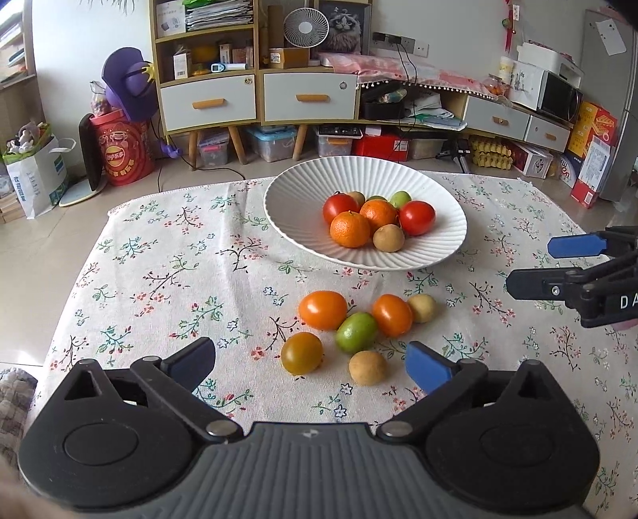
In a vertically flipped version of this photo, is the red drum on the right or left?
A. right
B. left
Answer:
B.
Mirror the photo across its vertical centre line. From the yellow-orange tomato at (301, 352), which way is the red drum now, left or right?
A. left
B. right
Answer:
B.
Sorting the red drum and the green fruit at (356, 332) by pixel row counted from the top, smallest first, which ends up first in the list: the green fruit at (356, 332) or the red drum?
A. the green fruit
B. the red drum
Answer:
B.
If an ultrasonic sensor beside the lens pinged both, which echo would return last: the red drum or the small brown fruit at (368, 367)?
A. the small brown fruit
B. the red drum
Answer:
B.
